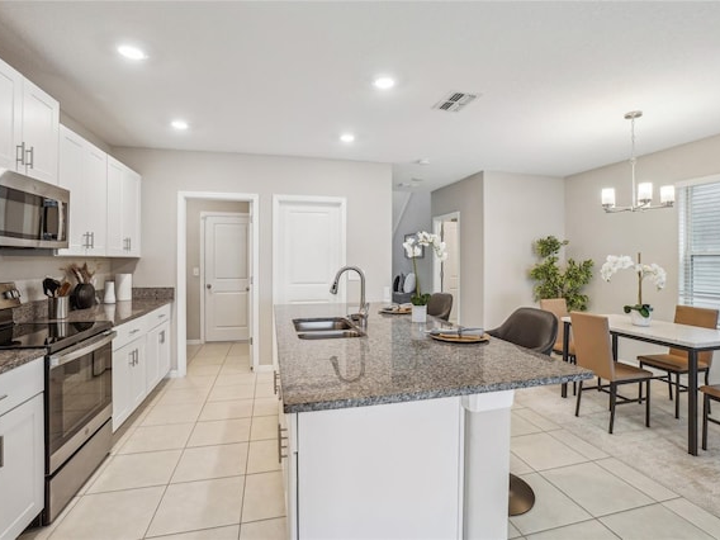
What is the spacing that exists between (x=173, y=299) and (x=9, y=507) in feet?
9.36

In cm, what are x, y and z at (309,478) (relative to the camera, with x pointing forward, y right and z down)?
(129, -16, 68)

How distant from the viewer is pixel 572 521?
1.96 meters

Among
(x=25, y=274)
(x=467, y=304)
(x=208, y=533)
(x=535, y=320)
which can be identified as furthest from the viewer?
(x=467, y=304)

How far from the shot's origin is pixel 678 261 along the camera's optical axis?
424cm

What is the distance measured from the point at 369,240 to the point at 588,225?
3097 mm

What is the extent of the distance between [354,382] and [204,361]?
4.40 m

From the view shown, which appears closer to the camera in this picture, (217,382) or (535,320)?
(535,320)

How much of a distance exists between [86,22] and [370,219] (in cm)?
334

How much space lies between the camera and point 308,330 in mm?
2687

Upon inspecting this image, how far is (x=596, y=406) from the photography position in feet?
11.4

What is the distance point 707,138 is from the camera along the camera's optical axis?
3.92 metres

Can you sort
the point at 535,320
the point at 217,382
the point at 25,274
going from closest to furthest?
the point at 535,320 → the point at 25,274 → the point at 217,382

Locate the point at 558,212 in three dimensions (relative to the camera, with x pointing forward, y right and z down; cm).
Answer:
(585, 298, -87)

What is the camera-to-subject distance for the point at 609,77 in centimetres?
269

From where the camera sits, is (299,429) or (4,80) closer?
(299,429)

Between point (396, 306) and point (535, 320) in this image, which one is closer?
point (535, 320)

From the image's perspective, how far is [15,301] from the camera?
2613 mm

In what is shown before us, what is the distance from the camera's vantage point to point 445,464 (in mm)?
1412

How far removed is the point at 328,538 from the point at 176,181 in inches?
164

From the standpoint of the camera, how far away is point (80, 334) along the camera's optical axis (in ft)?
7.35

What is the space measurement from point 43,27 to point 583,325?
4.08 meters

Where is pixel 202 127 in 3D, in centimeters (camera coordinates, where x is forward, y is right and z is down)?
(374, -148, -134)
